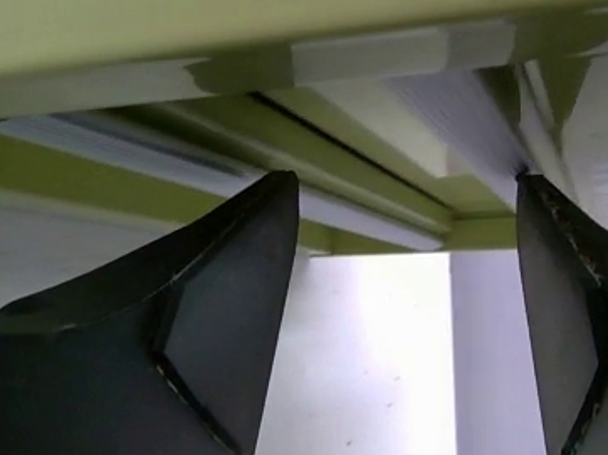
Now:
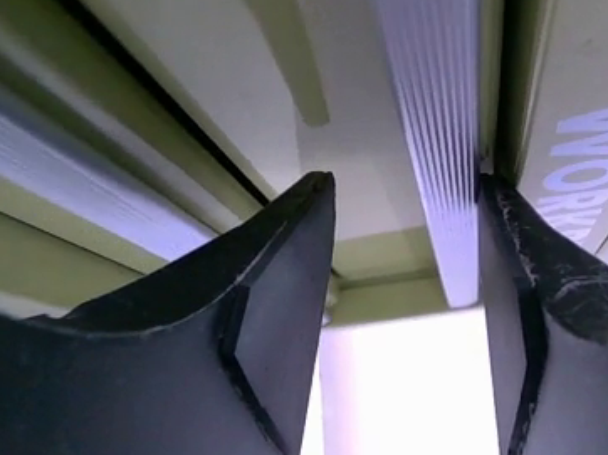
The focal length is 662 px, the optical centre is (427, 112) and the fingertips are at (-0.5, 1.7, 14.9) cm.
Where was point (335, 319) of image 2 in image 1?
[448, 245]
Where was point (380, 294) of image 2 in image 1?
[491, 226]
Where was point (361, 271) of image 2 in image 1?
[474, 204]
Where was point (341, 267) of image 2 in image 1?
[456, 202]
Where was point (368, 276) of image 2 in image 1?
[478, 209]
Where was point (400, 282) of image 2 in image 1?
[505, 218]
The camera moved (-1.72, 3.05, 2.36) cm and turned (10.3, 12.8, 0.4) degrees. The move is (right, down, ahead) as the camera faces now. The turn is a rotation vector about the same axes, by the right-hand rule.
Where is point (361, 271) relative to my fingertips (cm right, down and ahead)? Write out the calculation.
Match in image 1: (474, 204)
Lens distortion: small
Corrected for the turn = (474, 204) rotated by (-10.3, -12.8, -0.4) degrees = (325, 332)
Disparity in y = 332 − 271 = 61 px
Pixels from centre = 332 − 112 = 220 px
Depth = (focal length × move down − pixels from centre × move ahead) ÷ disparity = (662 × 3.05 − 220 × 2.36) ÷ 61 = (2019.1 − 519.2) ÷ 61 = 1499.9 ÷ 61 = 24.6 cm
Right of the camera = (x − centre x) × depth ÷ focal length = (361 − 427) × 24.6 ÷ 662 = -2.5 cm
Down from the camera = (y − centre y) × depth ÷ focal length = (271 − 112) × 24.6 ÷ 662 = 5.9 cm
Offset = (right, down, depth) − fingertips = (-2.5, 5.9, 24.6) − (-0.5, 1.7, 14.9) = (-2.0, 4.2, 9.7) cm
Between the fingers? no
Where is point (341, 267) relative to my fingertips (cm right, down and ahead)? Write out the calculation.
Match in image 1: (456, 202)
Lens distortion: small
Corrected for the turn = (456, 202) rotated by (-10.3, -12.8, -0.4) degrees = (306, 331)
Disparity in y = 331 − 267 = 64 px
Pixels from centre = 331 − 112 = 219 px
Depth = (focal length × move down − pixels from centre × move ahead) ÷ disparity = (662 × 3.05 − 219 × 2.36) ÷ 64 = (2019.1 − 516.84) ÷ 64 = 1502.26 ÷ 64 = 23.5 cm
Right of the camera = (x − centre x) × depth ÷ focal length = (341 − 427) × 23.5 ÷ 662 = -3.1 cm
Down from the camera = (y − centre y) × depth ÷ focal length = (267 − 112) × 23.5 ÷ 662 = 5.5 cm
Offset = (right, down, depth) − fingertips = (-3.1, 5.5, 23.5) − (-0.5, 1.7, 14.9) = (-2.6, 3.8, 8.6) cm
Between the fingers? no
